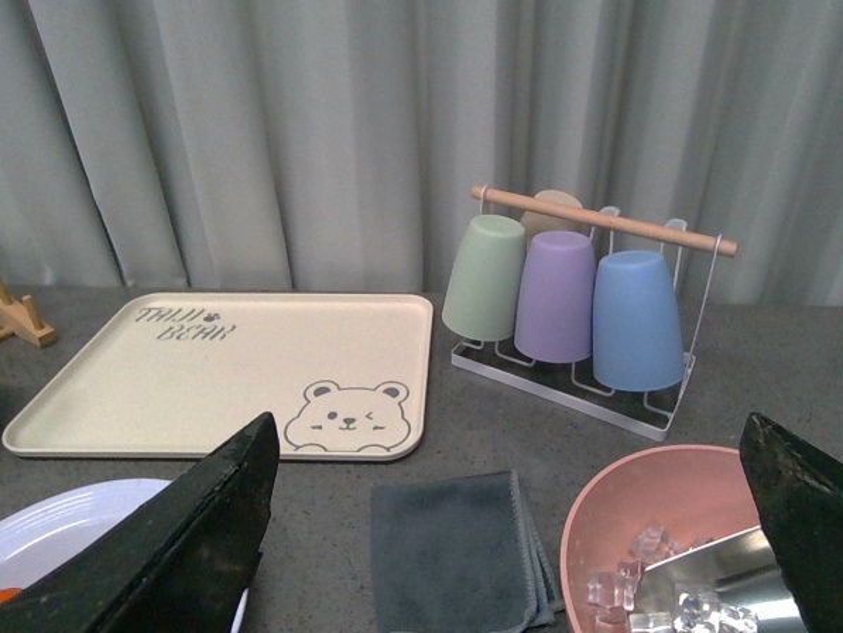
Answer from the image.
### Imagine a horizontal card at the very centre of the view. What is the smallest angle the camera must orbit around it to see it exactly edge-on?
32°.

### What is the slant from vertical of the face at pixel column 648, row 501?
14°.

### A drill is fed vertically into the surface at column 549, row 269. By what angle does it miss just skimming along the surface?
16°.

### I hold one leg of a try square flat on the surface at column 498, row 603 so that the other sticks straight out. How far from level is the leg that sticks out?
87°.

